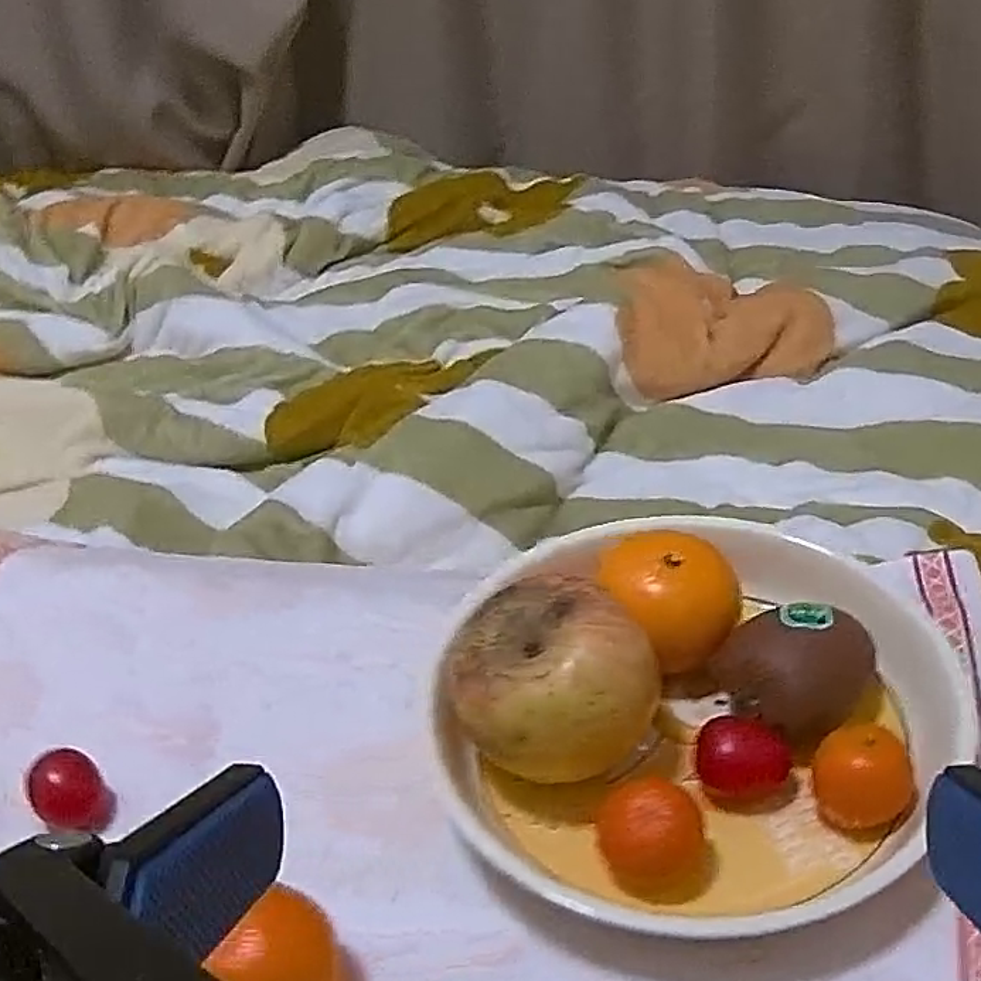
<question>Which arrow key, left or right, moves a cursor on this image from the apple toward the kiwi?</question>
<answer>right</answer>
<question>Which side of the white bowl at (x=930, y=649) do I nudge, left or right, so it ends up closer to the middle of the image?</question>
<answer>right</answer>
